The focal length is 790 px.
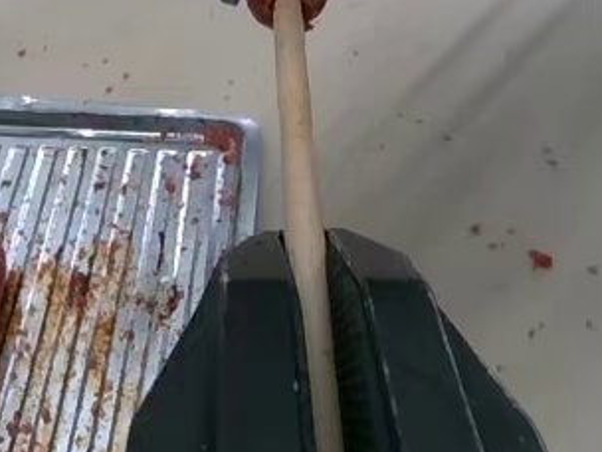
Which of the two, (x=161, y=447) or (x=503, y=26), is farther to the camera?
(x=503, y=26)

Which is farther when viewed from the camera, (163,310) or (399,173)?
(399,173)

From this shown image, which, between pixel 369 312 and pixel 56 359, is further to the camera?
pixel 56 359

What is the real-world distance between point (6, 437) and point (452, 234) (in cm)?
16.9

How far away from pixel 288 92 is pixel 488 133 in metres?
0.22

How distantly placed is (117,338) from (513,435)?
21.3 cm

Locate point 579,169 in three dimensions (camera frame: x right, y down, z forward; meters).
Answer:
(0.110, -0.022, 0.318)

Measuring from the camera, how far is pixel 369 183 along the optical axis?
31.2cm

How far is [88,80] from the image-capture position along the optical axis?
360 mm

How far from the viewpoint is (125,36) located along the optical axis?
1.257 feet

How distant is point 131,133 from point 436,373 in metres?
0.28

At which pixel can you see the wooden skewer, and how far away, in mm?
(303, 167), 106 mm

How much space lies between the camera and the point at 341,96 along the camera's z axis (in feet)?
1.14

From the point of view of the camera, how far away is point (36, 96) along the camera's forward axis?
353 mm

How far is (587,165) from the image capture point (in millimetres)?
320

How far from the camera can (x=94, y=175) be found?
12.25 inches

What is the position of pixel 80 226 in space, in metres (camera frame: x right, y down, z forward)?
(-0.084, 0.001, 0.294)

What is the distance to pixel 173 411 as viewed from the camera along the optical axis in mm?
66
